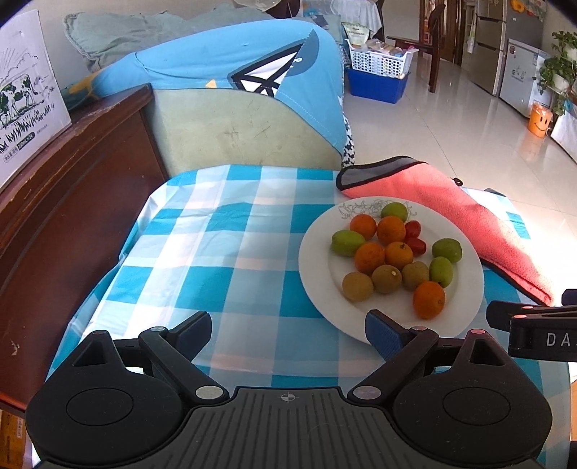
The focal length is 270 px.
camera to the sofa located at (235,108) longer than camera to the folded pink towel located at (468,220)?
yes
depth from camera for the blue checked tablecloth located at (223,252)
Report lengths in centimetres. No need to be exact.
31 centimetres
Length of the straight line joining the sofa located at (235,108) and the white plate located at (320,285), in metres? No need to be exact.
0.29 metres
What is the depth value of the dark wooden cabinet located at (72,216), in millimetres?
241 millimetres
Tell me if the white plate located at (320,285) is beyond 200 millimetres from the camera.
yes
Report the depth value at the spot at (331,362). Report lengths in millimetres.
216 millimetres
